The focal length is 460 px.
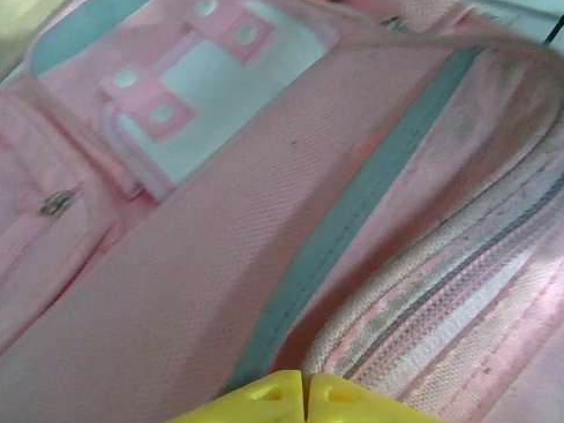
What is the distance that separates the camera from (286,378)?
0.084 metres

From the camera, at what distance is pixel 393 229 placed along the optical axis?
0.401ft

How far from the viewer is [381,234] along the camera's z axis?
0.122m

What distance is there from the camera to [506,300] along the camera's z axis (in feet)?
0.390

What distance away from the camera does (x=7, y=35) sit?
1.469 feet

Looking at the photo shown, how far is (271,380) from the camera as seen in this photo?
84 millimetres

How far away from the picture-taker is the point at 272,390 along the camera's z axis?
8.1 cm

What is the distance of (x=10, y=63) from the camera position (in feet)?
1.477

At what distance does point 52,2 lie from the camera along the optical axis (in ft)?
1.520
